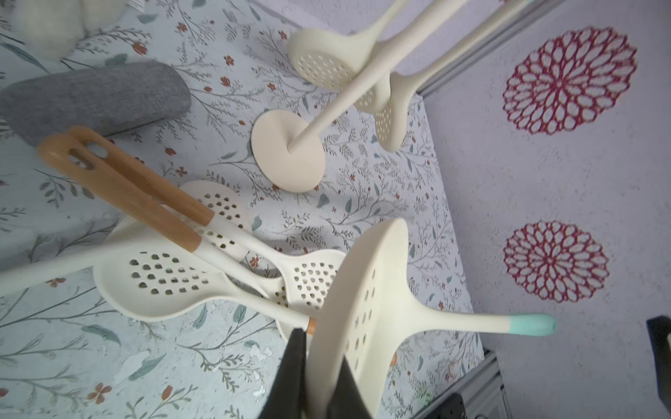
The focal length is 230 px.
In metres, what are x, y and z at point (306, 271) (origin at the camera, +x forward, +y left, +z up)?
(0.335, 0.019, -0.086)

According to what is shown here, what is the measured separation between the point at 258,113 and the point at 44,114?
0.763ft

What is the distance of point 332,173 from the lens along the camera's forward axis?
17.05 inches

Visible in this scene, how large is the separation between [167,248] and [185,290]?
5.0 cm

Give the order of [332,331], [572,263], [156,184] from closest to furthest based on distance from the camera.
[332,331]
[156,184]
[572,263]

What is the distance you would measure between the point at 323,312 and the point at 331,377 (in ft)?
0.056

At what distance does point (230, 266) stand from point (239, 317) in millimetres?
71

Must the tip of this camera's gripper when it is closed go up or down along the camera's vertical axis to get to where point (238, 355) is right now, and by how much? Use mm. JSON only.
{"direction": "down", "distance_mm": 115}

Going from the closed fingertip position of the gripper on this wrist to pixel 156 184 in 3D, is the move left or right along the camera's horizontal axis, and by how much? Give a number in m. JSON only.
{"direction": "left", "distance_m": 0.142}

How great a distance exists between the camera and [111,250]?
8.36 inches

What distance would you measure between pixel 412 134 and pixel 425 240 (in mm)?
267

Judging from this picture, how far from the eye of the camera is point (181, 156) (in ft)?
0.970

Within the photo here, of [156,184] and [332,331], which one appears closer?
[332,331]

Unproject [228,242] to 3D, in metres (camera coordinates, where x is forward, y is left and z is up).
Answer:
(0.271, 0.105, -0.037)

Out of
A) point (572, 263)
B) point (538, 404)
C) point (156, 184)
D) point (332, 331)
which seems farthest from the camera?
point (538, 404)

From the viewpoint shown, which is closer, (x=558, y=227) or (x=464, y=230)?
(x=558, y=227)

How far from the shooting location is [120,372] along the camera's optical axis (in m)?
0.222

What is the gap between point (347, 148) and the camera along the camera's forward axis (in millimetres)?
470

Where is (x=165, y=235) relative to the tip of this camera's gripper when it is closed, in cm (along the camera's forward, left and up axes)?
(11.4, 13.7, 2.7)

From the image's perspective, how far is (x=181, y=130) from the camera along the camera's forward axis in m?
0.303

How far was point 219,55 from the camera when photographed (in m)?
0.362

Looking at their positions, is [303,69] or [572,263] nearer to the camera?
[303,69]

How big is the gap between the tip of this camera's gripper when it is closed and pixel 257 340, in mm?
238

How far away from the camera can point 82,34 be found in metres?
0.258

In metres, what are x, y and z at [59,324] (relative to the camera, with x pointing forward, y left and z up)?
(0.207, 0.230, -0.098)

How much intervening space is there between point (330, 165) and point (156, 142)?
264mm

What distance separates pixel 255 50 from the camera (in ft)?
1.322
